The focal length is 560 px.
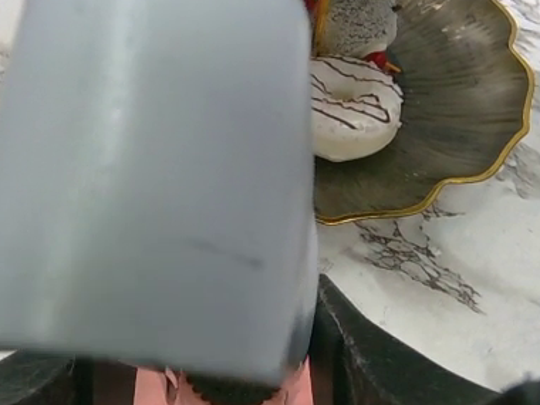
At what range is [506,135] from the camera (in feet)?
0.990

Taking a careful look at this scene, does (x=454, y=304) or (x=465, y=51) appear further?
(x=465, y=51)

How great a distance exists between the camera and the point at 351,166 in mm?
306

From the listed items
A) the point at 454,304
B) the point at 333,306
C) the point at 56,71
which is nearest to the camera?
the point at 56,71

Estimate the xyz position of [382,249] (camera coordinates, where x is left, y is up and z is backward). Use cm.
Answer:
(-6.0, -2.5, -29.6)

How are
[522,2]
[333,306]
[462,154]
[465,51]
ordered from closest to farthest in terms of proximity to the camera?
[333,306] → [462,154] → [465,51] → [522,2]

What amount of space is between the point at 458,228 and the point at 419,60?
0.119m

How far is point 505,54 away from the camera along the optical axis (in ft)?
1.111

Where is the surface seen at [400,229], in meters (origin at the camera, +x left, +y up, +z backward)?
(-0.070, -0.015, -0.304)

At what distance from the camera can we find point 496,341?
0.273 m

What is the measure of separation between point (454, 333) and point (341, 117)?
12.3cm

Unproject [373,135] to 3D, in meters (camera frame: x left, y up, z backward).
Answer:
(-0.054, 0.035, -0.297)

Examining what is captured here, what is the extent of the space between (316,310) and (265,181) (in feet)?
0.143

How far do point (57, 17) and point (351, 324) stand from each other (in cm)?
7.4

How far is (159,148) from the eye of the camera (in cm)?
7.7

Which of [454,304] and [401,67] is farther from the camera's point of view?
[401,67]

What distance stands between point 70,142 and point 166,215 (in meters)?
0.016

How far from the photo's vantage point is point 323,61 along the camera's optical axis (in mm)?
318

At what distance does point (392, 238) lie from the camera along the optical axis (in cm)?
30.1

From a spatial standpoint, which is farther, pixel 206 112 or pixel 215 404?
pixel 215 404

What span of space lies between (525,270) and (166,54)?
26.9cm

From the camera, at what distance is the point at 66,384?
8.3 cm

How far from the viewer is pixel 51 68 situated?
78 millimetres
